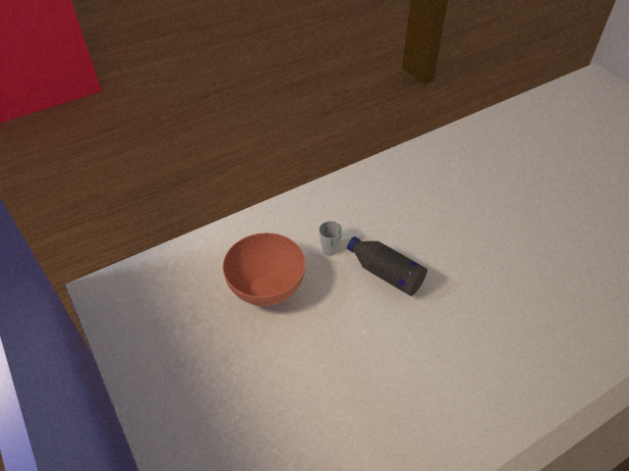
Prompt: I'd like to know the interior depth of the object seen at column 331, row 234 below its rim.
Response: 5.9 cm

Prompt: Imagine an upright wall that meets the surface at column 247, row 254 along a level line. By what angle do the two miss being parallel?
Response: 26 deg

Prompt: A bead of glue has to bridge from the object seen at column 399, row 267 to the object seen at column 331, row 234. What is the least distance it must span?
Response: 1.7 cm

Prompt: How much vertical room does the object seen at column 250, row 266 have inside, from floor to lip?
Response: 7.7 cm

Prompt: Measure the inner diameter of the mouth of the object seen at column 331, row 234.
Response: 4.4 cm

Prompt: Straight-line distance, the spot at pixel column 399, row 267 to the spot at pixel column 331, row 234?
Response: 16.8 cm

